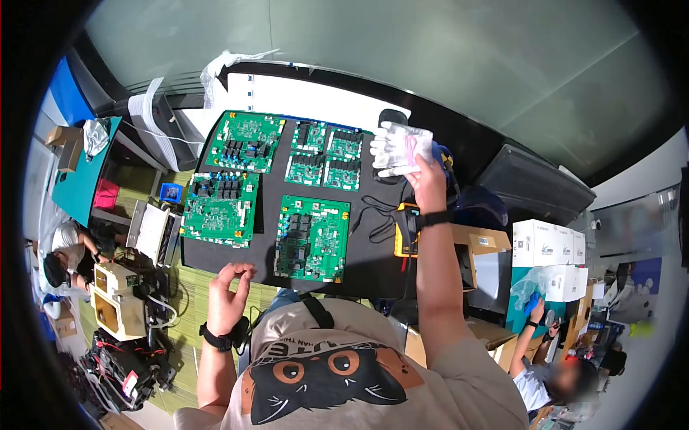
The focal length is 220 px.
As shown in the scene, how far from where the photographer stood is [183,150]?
1.04 m

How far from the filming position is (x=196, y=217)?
429 millimetres

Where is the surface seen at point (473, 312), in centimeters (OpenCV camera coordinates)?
(62.8, 52.6, 102.6)

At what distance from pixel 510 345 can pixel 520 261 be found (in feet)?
1.20

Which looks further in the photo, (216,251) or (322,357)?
(216,251)

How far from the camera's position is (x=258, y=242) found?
50.2 cm

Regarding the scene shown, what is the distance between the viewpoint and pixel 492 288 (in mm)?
1010

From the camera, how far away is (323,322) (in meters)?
0.36

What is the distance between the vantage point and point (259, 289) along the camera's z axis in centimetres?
122.5

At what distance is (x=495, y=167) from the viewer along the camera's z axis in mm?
818

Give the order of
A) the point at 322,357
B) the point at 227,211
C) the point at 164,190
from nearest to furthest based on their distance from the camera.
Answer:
the point at 322,357 < the point at 227,211 < the point at 164,190

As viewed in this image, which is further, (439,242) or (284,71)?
(284,71)

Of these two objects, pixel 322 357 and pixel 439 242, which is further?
pixel 439 242

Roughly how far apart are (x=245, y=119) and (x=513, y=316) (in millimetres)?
1298

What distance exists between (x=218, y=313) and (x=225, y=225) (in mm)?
239

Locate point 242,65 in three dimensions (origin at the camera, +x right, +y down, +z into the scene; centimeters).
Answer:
(-49.1, -63.8, 65.6)

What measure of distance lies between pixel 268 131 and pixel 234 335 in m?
0.51

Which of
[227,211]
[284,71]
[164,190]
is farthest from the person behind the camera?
[164,190]

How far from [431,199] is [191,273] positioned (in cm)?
154.5

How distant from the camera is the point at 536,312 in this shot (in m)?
0.74

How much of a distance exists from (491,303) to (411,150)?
3.347 feet

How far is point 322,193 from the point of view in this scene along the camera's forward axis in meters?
0.56

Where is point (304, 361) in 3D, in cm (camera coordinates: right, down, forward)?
(-6.9, 17.7, 22.5)
